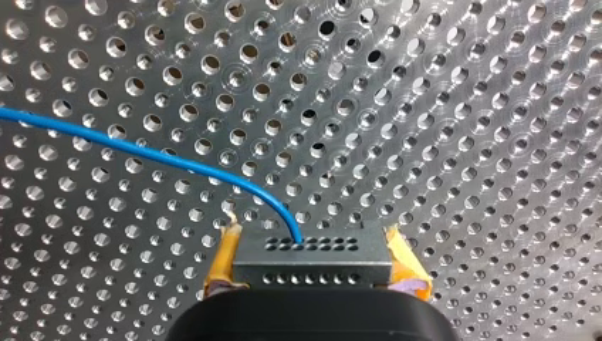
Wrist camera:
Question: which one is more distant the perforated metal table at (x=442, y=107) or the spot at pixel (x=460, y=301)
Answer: the spot at pixel (x=460, y=301)

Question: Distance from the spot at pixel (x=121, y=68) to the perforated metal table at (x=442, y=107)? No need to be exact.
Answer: roughly 17 centimeters

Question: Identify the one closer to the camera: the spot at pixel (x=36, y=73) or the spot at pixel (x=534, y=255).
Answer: the spot at pixel (x=36, y=73)

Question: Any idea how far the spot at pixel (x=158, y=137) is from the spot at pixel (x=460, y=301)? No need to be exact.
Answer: roughly 23 centimeters

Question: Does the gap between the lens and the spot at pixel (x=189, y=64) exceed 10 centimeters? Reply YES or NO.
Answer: YES

